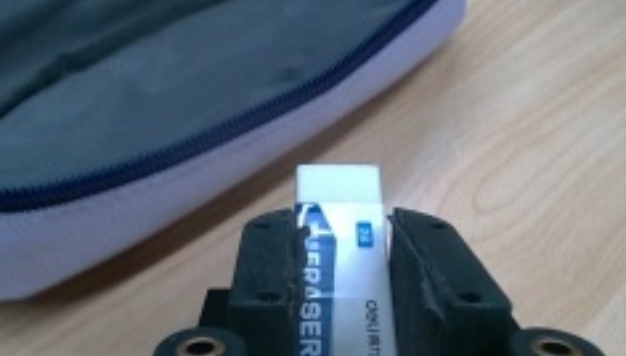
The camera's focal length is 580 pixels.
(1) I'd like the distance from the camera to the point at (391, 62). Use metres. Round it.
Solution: around 0.18 m
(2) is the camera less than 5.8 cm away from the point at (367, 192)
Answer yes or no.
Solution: no
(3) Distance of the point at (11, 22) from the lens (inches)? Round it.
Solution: around 8 in
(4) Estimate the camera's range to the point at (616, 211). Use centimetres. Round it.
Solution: around 20 cm
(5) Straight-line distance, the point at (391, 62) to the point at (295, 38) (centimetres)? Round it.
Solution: around 6 cm
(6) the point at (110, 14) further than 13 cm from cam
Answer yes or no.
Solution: yes
